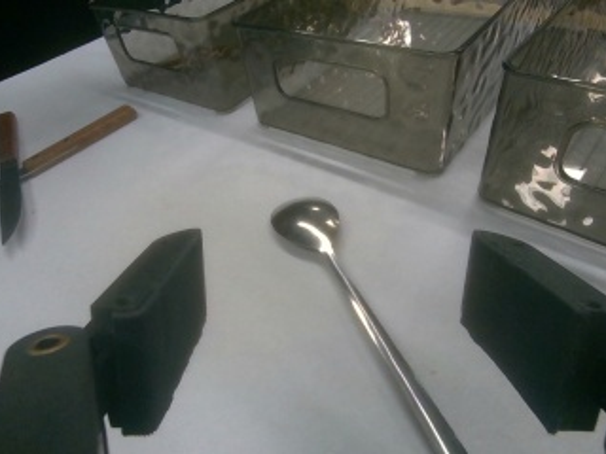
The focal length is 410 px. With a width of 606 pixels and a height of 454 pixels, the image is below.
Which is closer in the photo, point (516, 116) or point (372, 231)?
point (516, 116)

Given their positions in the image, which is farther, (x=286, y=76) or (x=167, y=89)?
(x=167, y=89)

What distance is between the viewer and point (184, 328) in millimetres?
83

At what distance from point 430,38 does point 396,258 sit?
0.894 feet

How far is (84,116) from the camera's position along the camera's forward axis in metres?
0.372

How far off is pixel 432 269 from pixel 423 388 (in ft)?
0.202

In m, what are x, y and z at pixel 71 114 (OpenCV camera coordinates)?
(-0.216, -0.105, 0.378)

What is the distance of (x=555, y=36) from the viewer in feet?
0.751

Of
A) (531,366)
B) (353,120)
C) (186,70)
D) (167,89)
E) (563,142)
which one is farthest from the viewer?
(167,89)

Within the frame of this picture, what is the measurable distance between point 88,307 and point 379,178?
18.2cm

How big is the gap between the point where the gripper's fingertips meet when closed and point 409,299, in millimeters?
97

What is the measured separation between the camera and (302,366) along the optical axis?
0.178 metres

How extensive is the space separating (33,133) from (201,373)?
30.5cm

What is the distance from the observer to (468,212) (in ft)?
0.750

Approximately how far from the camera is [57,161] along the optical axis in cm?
32.0

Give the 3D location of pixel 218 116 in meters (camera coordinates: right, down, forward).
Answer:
(-0.070, -0.091, 0.339)

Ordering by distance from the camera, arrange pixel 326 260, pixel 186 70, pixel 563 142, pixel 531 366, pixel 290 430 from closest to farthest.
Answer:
1. pixel 531 366
2. pixel 290 430
3. pixel 563 142
4. pixel 326 260
5. pixel 186 70

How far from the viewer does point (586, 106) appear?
16.7cm

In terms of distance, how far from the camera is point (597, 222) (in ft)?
0.631

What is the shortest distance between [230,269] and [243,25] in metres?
0.158

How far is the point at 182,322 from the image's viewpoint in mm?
82

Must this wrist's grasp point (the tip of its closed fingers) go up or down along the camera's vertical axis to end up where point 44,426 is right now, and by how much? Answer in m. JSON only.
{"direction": "down", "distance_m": 0.017}

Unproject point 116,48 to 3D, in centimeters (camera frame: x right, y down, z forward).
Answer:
(-17.3, -16.6, 37.6)

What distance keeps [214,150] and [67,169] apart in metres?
0.117

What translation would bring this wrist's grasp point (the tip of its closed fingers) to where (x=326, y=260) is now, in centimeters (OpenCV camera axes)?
(0.5, 1.1, 10.6)

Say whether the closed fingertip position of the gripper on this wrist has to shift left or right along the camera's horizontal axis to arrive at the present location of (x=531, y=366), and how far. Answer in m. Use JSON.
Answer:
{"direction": "right", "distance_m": 0.036}

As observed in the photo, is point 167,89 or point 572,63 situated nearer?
point 572,63
